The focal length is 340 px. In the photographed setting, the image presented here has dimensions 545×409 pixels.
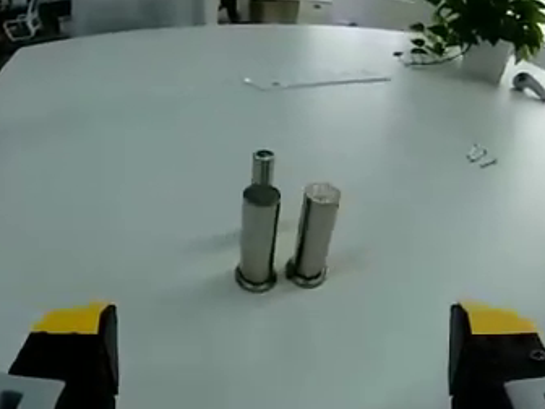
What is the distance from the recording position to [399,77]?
25.06 inches

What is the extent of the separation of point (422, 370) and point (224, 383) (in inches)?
4.12

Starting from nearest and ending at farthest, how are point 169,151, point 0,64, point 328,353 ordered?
point 328,353
point 169,151
point 0,64

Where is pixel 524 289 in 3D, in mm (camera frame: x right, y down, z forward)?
(189, 72, 205)

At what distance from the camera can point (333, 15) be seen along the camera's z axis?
3345mm

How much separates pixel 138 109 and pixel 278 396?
36.1 cm

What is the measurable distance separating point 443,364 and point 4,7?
208.50 inches

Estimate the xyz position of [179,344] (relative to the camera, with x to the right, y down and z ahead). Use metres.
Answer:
(-0.049, 0.075, 0.167)

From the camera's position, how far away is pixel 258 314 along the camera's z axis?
0.189m

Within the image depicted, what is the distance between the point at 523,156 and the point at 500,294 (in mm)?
299

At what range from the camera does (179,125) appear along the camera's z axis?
366mm

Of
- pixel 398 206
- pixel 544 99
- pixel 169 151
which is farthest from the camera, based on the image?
pixel 544 99

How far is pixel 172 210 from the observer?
0.829 ft

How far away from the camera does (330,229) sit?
0.613 ft

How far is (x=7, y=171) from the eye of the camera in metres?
0.262

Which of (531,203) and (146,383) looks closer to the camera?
(146,383)

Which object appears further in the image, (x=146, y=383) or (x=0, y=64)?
(x=0, y=64)

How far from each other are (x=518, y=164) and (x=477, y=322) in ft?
1.284

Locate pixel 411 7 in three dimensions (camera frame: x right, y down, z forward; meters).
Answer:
(1.247, -1.720, 2.515)

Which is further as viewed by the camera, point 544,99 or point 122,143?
point 544,99

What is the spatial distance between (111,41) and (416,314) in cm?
84.6

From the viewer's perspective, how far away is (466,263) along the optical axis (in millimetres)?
228

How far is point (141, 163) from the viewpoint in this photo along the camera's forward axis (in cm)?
29.8
